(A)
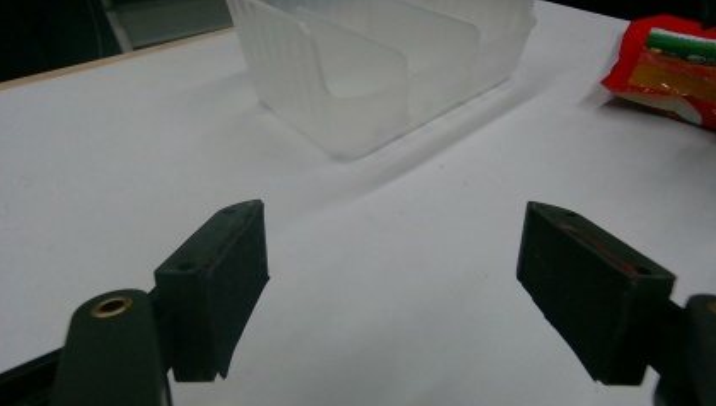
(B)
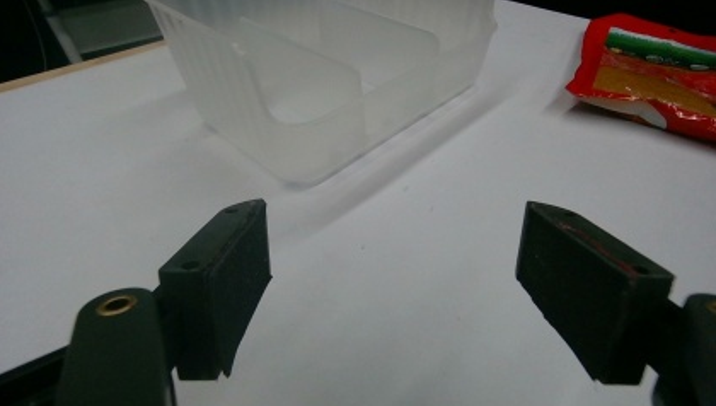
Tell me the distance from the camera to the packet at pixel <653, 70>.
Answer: 12.7 inches
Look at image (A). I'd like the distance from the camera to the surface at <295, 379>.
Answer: 6.2 inches
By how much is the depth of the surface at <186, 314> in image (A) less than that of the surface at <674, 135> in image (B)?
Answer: 8.4 inches
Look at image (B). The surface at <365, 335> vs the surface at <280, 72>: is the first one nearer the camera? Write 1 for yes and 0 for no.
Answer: 1
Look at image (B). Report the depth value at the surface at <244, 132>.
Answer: 9.1 inches
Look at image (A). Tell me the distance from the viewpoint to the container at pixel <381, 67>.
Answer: 10.2 inches
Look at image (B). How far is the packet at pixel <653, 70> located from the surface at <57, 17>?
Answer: 65.9 inches
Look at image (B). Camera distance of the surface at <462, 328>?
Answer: 6.7 inches
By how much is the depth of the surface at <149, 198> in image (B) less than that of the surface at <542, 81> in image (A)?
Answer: 4.5 inches
